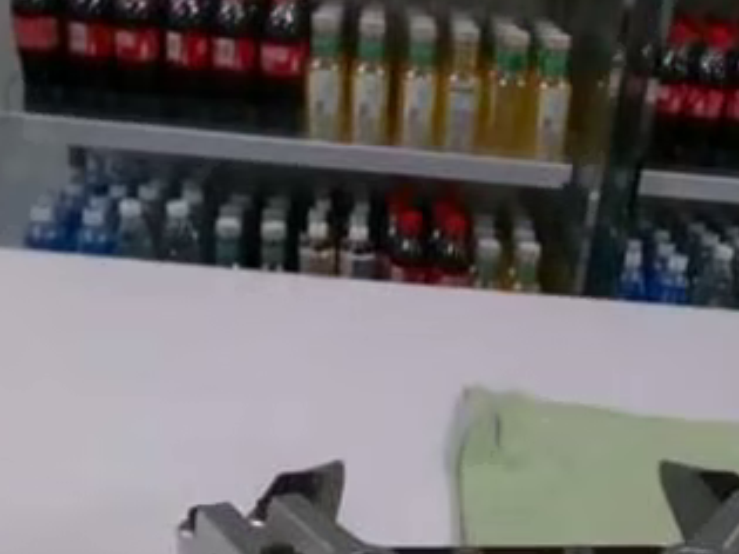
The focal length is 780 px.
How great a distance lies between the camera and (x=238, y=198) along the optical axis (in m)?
1.414

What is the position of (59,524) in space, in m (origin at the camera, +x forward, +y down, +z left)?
(0.327, 0.100, 0.124)

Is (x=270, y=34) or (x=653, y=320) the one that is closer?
(x=653, y=320)

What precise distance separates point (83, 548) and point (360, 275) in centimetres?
100.7

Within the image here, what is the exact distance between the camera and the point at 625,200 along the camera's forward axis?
3.831 feet

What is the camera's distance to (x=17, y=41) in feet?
3.985

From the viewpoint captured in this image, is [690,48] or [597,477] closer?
[597,477]

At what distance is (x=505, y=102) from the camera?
1.235m

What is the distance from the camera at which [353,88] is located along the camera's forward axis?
4.021 ft

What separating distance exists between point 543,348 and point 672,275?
0.915 meters

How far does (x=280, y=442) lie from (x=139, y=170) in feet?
3.865

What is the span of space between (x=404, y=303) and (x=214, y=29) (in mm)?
811

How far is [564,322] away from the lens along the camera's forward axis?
527 millimetres

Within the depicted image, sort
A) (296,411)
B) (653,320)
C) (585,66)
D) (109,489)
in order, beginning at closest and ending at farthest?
(109,489) → (296,411) → (653,320) → (585,66)

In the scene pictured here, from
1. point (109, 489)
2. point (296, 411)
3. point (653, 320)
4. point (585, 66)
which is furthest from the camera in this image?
point (585, 66)

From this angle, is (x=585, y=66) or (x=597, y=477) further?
(x=585, y=66)

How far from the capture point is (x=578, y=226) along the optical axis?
1.214m

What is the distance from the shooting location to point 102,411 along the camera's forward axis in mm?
400

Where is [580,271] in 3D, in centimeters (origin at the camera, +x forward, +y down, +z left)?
(122.1, -0.9, -34.2)

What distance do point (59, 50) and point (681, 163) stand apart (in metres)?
0.998

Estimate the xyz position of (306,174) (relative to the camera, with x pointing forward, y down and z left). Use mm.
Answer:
(1499, -193, 115)

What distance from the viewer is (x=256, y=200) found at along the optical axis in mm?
1439

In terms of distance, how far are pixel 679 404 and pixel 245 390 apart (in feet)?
0.818
